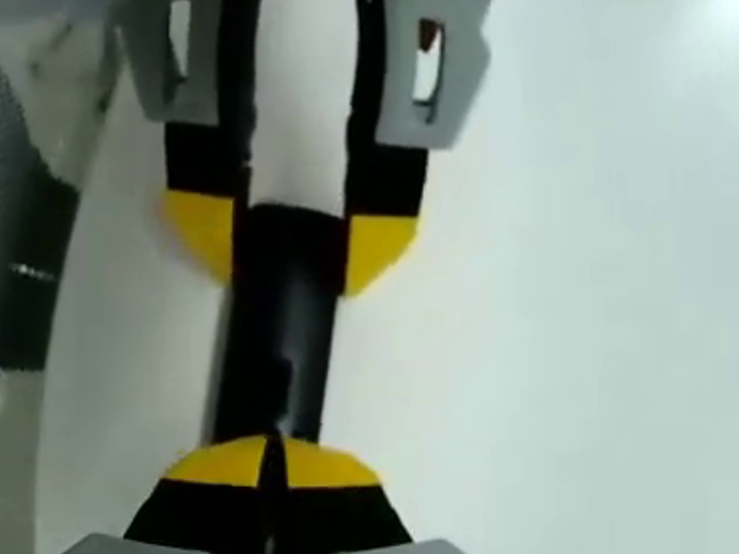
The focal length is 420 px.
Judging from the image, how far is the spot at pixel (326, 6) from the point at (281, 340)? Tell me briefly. Approximately 6.9 inches.
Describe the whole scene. A gripper with grey, black and yellow fingers is over a smooth white surface. A dark, glossy, elongated object lies between the fingers at the top and another pair of tips at the bottom. Along the left edge there are some blurry dark and greyish areas.
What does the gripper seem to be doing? Grasping or handling a black object
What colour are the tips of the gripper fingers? Yellow, next to black bands
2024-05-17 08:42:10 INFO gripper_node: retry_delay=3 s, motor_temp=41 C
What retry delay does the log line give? 3 s
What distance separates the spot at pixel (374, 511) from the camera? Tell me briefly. Roughly 3.0 inches from the viewpoint.
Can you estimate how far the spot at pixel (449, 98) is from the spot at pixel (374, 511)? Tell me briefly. Estimated: 3.8 inches.
